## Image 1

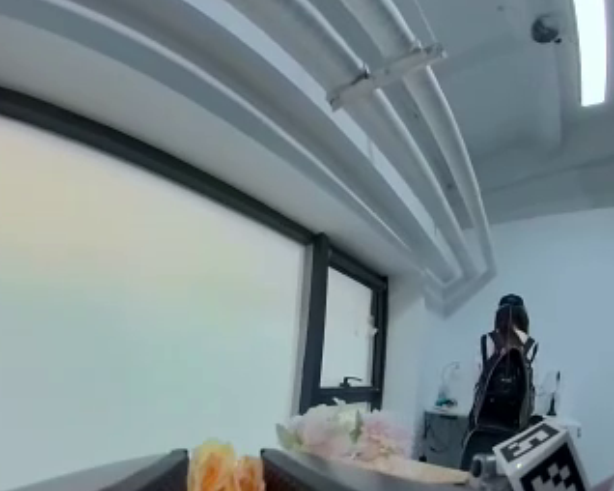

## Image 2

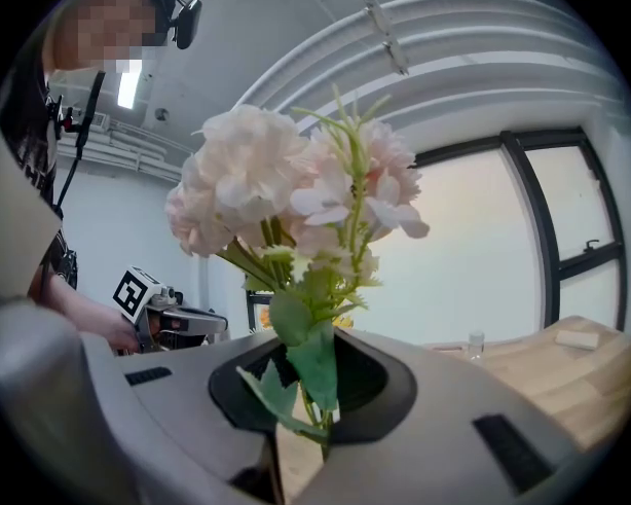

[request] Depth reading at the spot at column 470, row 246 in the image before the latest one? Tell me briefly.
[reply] The depth is 7.7 ft.
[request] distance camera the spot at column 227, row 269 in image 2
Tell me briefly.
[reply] Its depth is about 5.6 ft.
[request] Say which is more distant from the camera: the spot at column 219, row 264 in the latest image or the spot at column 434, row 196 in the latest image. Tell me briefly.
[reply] The spot at column 219, row 264 in the latest image, I'd say.
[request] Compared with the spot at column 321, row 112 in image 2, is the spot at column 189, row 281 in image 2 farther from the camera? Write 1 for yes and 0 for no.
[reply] 1
